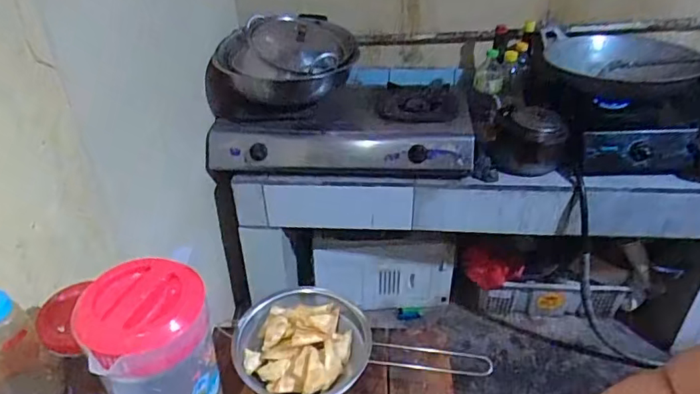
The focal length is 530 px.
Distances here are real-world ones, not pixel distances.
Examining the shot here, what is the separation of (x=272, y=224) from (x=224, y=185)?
17.8cm

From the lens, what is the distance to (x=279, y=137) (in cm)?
148.2

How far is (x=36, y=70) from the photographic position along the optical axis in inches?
29.97

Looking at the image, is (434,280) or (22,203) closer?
(22,203)

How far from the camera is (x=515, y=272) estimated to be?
5.916ft

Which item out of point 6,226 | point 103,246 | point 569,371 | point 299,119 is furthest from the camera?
point 569,371

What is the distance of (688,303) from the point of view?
1747 millimetres

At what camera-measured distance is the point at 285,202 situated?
1479 millimetres

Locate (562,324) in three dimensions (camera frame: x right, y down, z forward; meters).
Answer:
(0.718, 0.433, 1.830)

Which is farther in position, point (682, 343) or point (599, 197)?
point (682, 343)

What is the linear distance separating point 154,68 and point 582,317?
1573 mm

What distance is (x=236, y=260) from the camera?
1.623 metres

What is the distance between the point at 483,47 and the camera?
6.240 feet

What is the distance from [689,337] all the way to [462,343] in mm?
717

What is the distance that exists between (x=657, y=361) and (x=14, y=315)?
6.023ft

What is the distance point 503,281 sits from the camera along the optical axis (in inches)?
71.35

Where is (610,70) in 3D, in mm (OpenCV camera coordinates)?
(808, -392, 1703)

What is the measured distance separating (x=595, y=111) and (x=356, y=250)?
31.90 inches

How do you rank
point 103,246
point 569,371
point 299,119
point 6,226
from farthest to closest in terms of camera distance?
point 569,371 > point 299,119 > point 103,246 > point 6,226

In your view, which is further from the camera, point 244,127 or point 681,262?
point 681,262

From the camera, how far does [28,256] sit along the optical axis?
738 mm

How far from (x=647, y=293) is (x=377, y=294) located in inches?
35.17

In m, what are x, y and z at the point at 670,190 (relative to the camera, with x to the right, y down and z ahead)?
(0.872, -0.018, 1.495)
